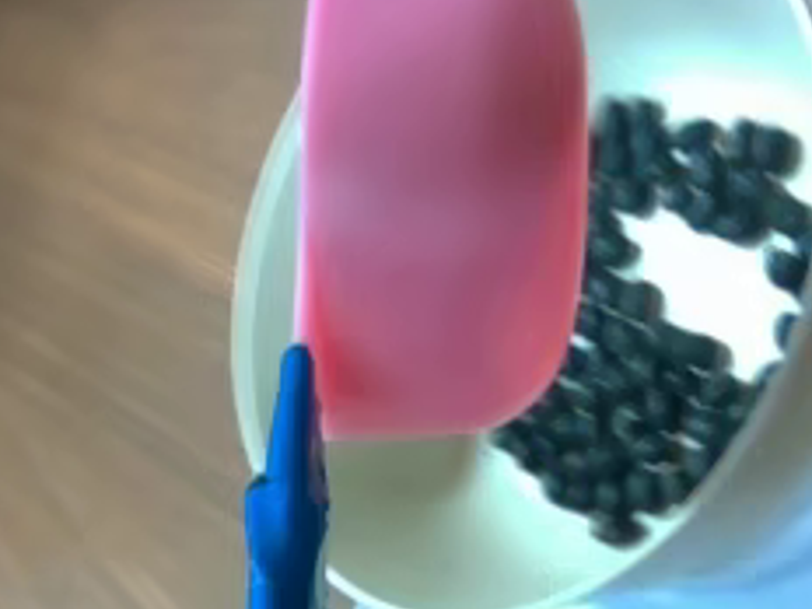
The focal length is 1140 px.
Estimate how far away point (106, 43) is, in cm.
65.5
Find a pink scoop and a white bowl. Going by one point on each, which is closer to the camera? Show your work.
Pink scoop: at (442, 68), depth: about 13.3 cm
White bowl: at (453, 547), depth: about 29.1 cm
Comparison: 13.3 < 29.1
Closer: pink scoop
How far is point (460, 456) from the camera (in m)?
0.321
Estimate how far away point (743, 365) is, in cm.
26.3
